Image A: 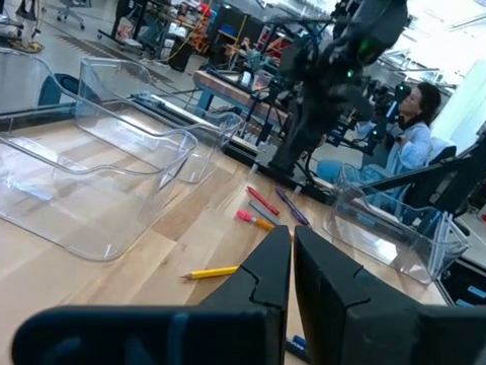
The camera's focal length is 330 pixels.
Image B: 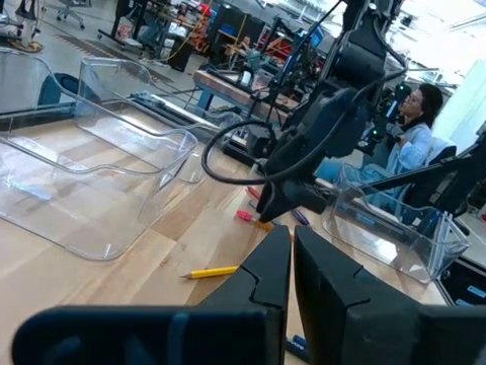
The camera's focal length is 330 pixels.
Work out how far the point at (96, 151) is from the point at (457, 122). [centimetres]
462.5
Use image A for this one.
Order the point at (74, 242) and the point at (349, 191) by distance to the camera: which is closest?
point at (74, 242)
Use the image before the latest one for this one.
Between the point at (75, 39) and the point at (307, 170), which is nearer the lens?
point at (307, 170)
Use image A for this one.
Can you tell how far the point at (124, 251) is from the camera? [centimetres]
34.3
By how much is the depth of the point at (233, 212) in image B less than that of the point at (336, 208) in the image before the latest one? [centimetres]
15.7
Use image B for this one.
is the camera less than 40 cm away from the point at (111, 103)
No
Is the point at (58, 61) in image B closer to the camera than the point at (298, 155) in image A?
No
